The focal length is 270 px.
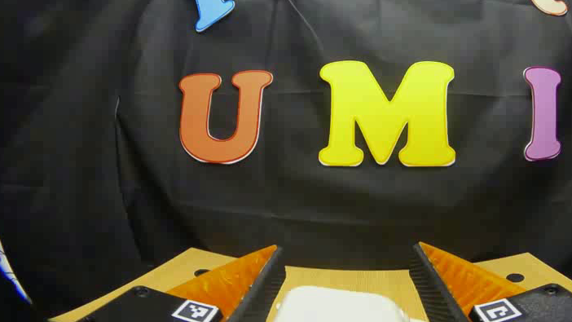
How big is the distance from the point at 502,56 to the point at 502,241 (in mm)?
598

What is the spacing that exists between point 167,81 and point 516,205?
108.6 cm

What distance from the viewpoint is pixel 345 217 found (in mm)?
598

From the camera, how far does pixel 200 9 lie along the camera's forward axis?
2.228 ft

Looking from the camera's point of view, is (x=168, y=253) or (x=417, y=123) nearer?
(x=417, y=123)

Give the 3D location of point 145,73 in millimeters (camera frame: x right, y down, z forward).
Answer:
(-475, -290, 702)

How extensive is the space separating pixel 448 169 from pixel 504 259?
0.376 metres

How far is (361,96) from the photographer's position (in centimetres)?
55.7

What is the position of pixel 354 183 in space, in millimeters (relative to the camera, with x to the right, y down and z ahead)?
(158, 62, 582)

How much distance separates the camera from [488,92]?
47.2 centimetres

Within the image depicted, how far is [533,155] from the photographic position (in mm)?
444

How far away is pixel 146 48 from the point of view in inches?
27.49

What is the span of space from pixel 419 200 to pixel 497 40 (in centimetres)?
54.7

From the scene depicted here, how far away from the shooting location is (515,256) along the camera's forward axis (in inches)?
18.70

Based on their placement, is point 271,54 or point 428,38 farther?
point 271,54

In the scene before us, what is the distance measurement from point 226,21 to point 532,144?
0.963 meters

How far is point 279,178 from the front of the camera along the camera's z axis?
2.076ft

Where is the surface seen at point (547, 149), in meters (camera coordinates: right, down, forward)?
(0.689, -0.013, 0.426)

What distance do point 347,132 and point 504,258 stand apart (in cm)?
61.6

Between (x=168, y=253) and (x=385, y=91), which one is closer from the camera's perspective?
(x=385, y=91)

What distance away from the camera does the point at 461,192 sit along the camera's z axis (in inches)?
20.37
